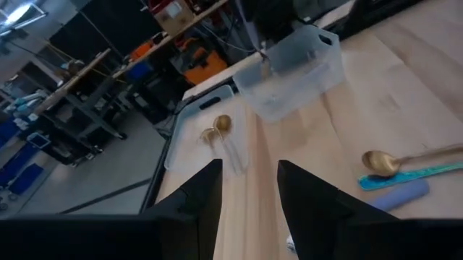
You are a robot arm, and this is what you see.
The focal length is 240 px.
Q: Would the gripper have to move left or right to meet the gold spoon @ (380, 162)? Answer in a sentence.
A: Relative to my fingers, the gold spoon @ (380, 162) is on my right.
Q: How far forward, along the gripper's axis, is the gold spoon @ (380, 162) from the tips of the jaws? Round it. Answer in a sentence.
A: The gold spoon @ (380, 162) lies ahead of the gripper tips, along the gripper axis, by 16 centimetres.
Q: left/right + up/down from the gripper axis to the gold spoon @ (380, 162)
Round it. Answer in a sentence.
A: Aligning the claw with the gold spoon @ (380, 162) in the gripper frame takes 17 centimetres right and 8 centimetres down.
